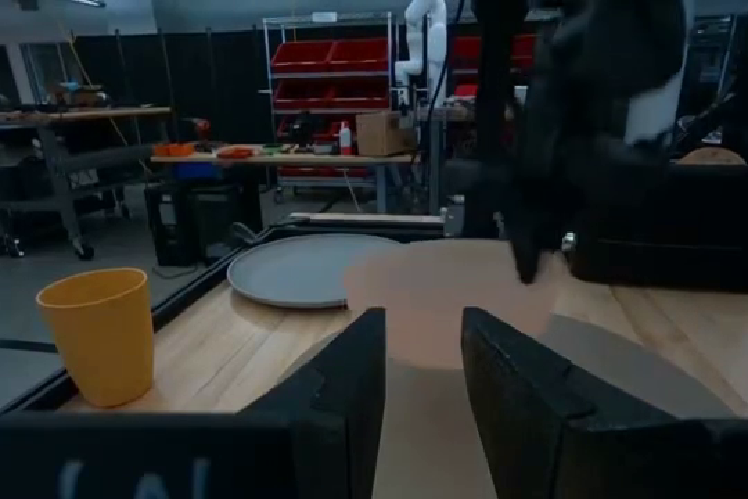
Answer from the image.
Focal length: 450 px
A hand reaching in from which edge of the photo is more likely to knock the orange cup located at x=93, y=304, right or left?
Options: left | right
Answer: left
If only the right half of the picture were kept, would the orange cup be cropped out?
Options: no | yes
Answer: yes
